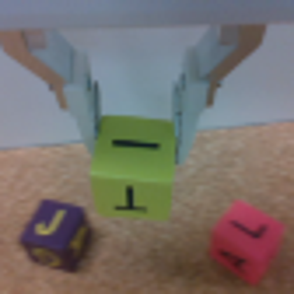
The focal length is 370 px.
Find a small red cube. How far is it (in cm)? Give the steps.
Location: (243, 232)
Endpoints: (228, 265), (261, 216)
Size in the image = √((261 − 228)² + (265 − 216)²) = 59 px
Actual size ≈ 4.0 cm
Distance from the camera = focal length × actual size ÷ size in the image = 370 × 4.0 ÷ 59 = 25.1 cm
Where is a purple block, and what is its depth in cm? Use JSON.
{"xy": [57, 229], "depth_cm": 25.0}
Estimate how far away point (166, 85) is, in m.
0.326
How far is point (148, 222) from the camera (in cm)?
29.3
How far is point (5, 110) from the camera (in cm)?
33.0
